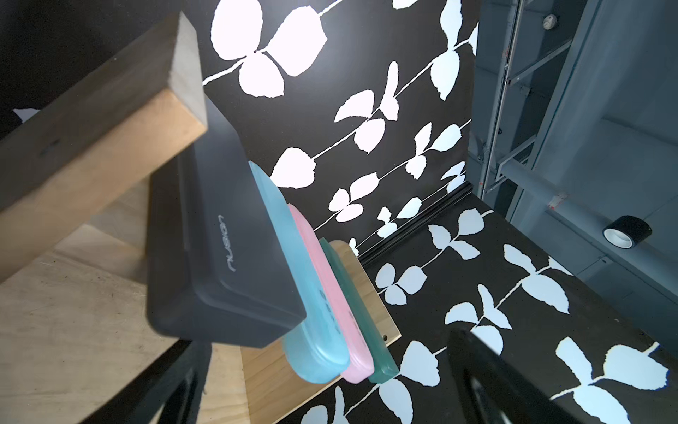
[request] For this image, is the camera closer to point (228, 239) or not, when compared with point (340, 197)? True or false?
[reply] True
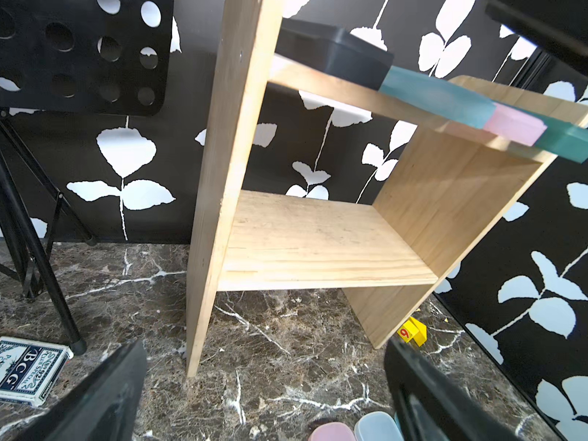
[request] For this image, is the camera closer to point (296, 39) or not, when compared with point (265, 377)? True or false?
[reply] True
